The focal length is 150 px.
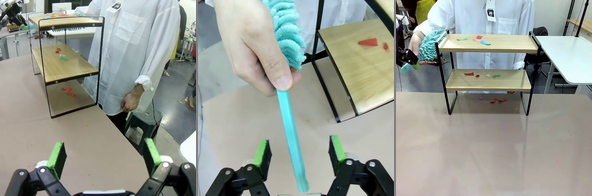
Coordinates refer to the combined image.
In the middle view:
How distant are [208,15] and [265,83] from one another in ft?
8.005

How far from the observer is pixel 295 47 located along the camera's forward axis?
0.458 feet

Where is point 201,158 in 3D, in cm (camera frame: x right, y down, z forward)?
(-96.6, 62.7, 121.4)

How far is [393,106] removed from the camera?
0.419 metres

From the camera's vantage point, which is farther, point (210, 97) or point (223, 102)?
point (210, 97)

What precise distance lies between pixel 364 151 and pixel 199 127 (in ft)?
4.994

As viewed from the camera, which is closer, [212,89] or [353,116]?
[353,116]

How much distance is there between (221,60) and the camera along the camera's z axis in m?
1.544

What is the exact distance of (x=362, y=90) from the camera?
0.270 m

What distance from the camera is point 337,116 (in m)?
0.418

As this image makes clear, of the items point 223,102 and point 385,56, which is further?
point 223,102

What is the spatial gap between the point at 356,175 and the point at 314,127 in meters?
0.328

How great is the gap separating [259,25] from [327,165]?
0.394 m

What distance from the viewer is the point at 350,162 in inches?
3.76

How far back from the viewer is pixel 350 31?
1.004ft

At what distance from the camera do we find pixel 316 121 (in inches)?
16.45

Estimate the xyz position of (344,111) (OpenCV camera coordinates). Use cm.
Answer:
(14.3, 4.0, 42.2)

